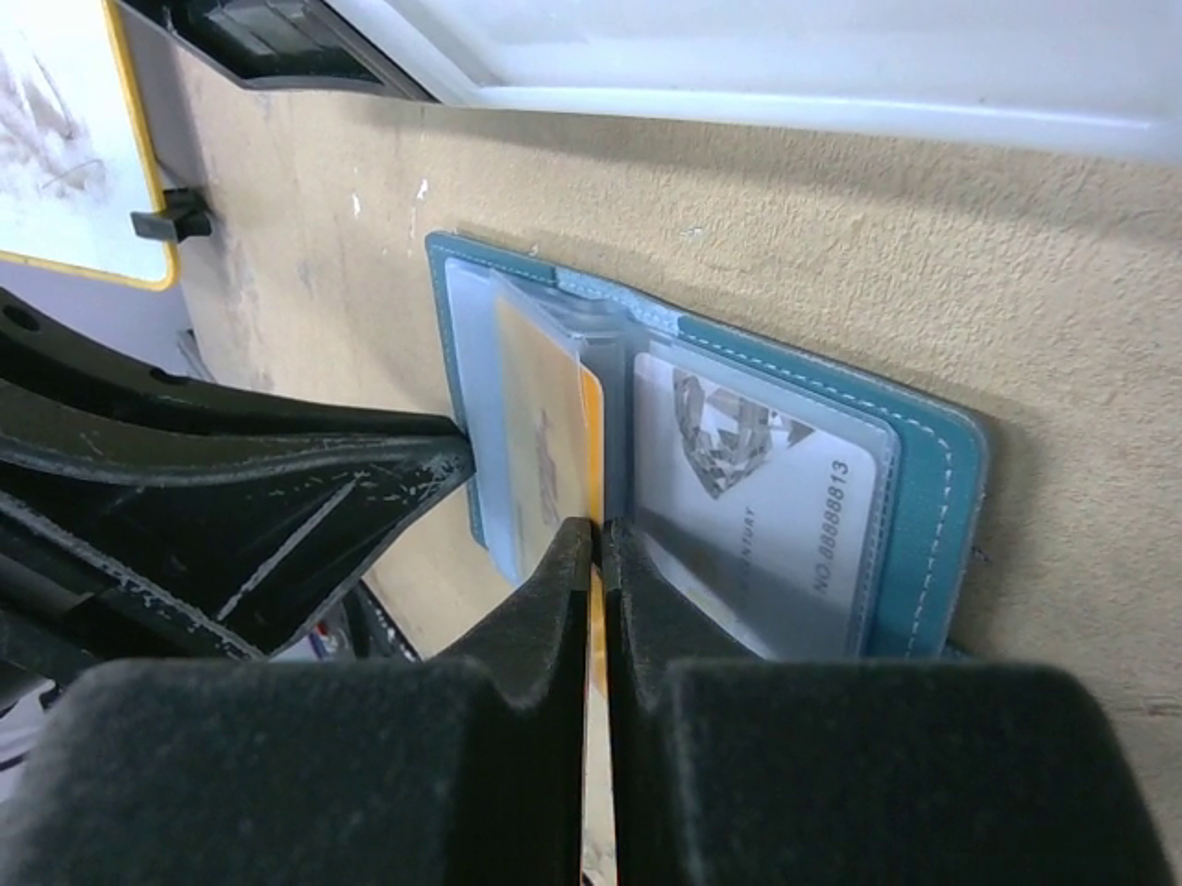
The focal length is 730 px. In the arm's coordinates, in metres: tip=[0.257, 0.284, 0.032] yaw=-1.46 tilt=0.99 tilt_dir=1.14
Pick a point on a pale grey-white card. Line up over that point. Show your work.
Pale grey-white card: at (761, 486)
Where the gripper would land: (635, 514)
Error right in the image ≈ 0.033 m
Error up in the image ≈ 0.022 m
Image right, in the arm's axes = (cos(yaw), sin(yaw)) = (cos(-1.46), sin(-1.46)) = (0.111, -0.994)
Image up, in the arm's axes = (-sin(yaw), cos(yaw)) = (0.994, 0.111)
Move = error right × image right + error up × image up = 0.033 × (0.111, -0.994) + 0.022 × (0.994, 0.111) = (0.026, -0.030) m
Goal = tip + move = (0.257, 0.284) + (0.026, -0.030) = (0.283, 0.254) m
Length of the move = √(0.026² + (-0.030)²) = 0.040 m
Lined up before the move (within 0.02 m)? 0.040 ≥ 0.02, so no
